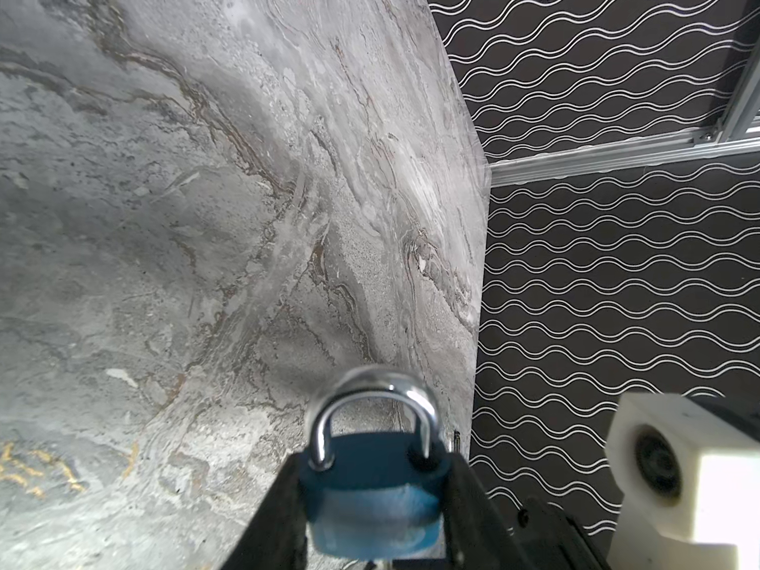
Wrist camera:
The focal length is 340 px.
gripper aperture needed for the blue padlock at (372, 478), in millimetres? No need to be exact. Number only.
37
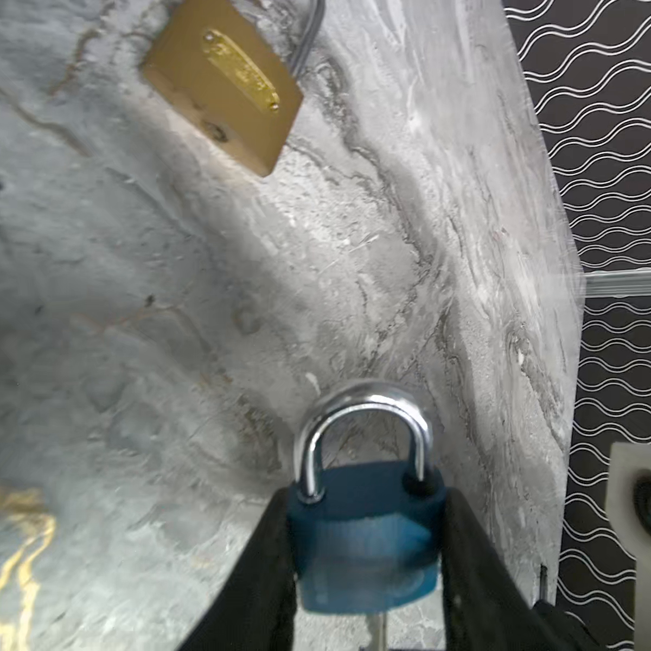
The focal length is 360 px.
gripper aperture needed for the small blue padlock at (365, 511), in millimetres? No need to be exact. Number only.
37
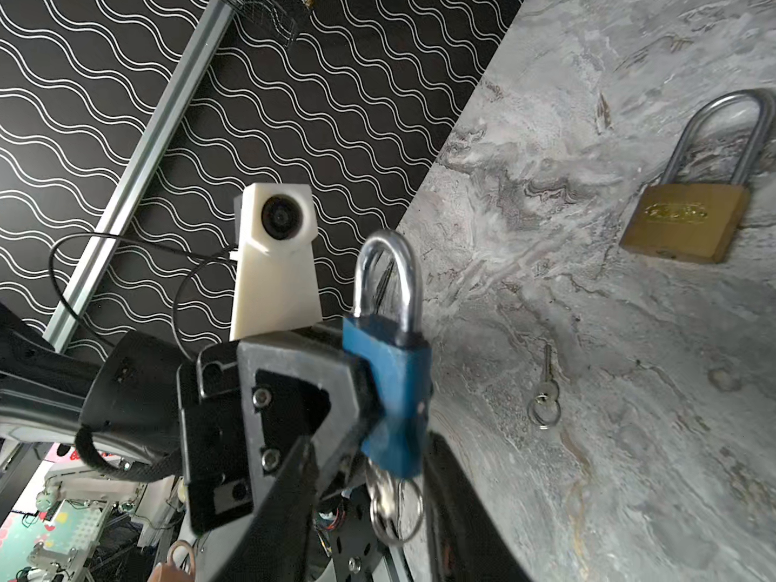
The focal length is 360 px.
gripper aperture needed for the brass padlock at (684, 220), in millimetres? No need to be exact. Number only.
53
